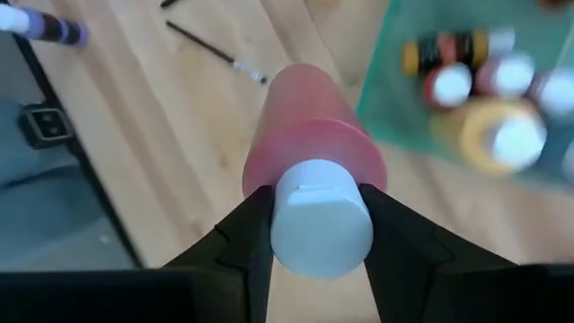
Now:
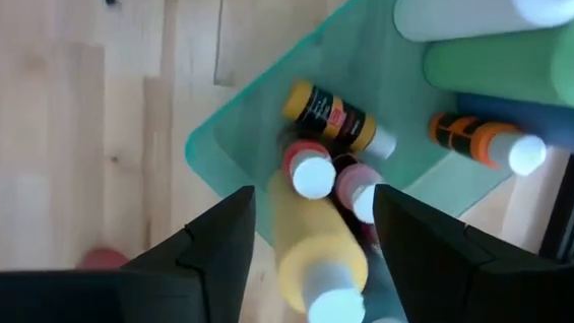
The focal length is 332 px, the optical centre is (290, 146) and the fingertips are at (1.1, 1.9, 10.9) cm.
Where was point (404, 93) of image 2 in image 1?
out of view
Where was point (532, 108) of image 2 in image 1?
out of view
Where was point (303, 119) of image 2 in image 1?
[422, 67]
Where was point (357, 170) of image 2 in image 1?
[486, 66]
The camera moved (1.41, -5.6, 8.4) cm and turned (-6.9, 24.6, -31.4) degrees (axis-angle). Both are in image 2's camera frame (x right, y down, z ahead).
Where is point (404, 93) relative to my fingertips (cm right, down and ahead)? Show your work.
Match in image 1: out of view, so can't triangulate
Depth ≈ 30.0 cm
Right of the camera = (x − centre x) × depth ÷ focal length = (404 − 290) × 30.0 ÷ 332 = 10.3 cm
Down from the camera = (y − centre y) × depth ÷ focal length = (93 − 146) × 30.0 ÷ 332 = -4.8 cm
From the fingertips = (right, down, depth) − fingertips = (10.3, -4.8, 30.0) − (1.1, 1.9, 10.9) = (9.2, -6.7, 19.1) cm
Between the fingers? no
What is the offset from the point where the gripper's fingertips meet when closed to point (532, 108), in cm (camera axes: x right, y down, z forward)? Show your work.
Match in image 1: out of view, so can't triangulate
Depth ≈ 21.8 cm
Right of the camera ≈ 16.1 cm
Down from the camera ≈ -2.5 cm
From the fingertips = (right, down, depth) − fingertips = (16.1, -2.5, 21.8) − (1.1, 1.9, 10.9) = (15.0, -4.4, 10.9) cm
Between the fingers? no
